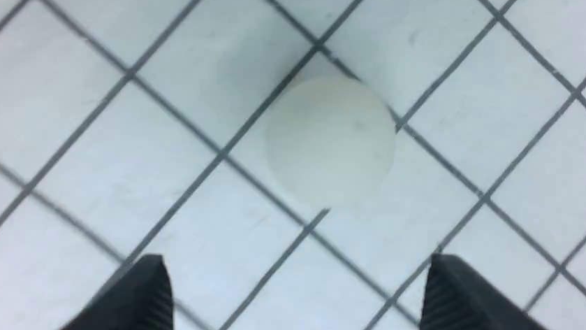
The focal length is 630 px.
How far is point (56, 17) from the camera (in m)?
0.20
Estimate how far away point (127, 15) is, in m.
0.20
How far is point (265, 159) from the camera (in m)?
0.21
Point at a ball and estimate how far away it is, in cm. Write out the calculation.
Location: (330, 128)
Edges: (330, 76), (330, 206)
Apparent size = 206 − 76 = 130 px
Physical size ≈ 4.3 cm
Distance from the camera = focal length × physical size / apparent size = 630 × 4.3 / 130 = 20.8 cm
